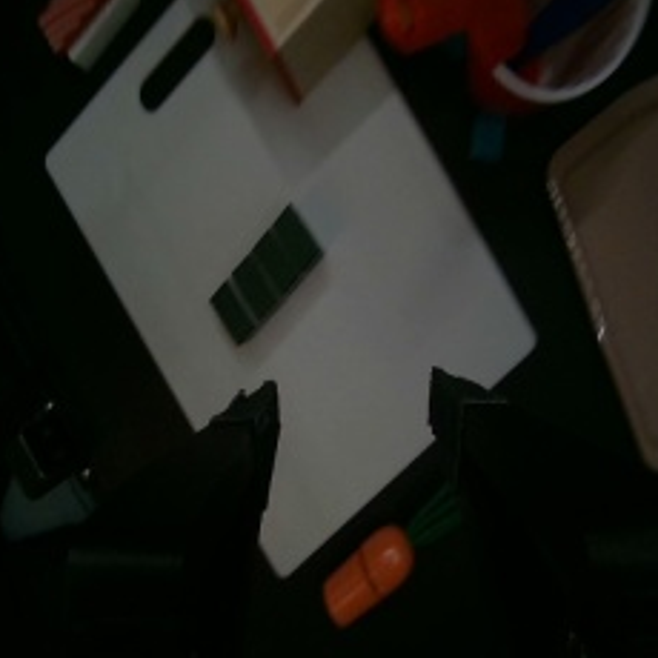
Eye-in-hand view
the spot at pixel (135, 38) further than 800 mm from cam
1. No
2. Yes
1. No
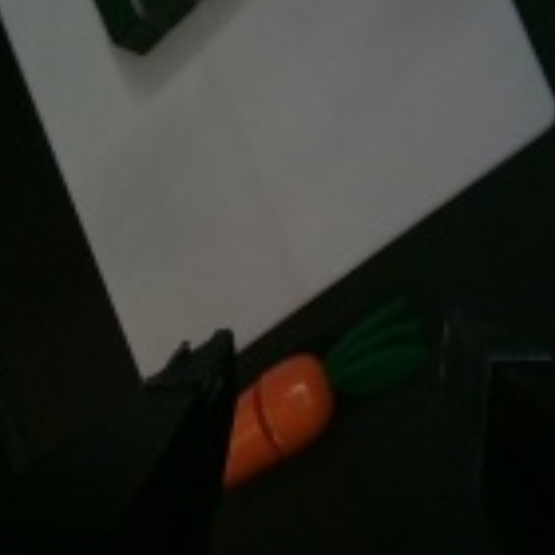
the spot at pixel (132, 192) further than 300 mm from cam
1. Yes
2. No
1. Yes
